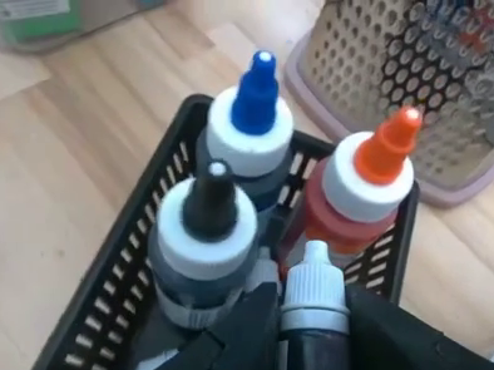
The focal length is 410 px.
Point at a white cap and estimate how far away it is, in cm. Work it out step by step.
Position in the image: (365, 201)
Endpoints: (333, 156), (398, 204)
Apparent size = √((398 − 333)² + (204 − 156)²) = 81 px
Physical size ≈ 2.6 cm
Distance from the camera = focal length × physical size / apparent size = 410 × 2.6 / 81 = 13.2 cm
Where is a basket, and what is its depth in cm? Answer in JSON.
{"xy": [105, 315], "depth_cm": 15.7}
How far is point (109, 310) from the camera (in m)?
0.159
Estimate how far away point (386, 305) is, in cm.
8.9
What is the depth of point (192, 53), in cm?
26.3
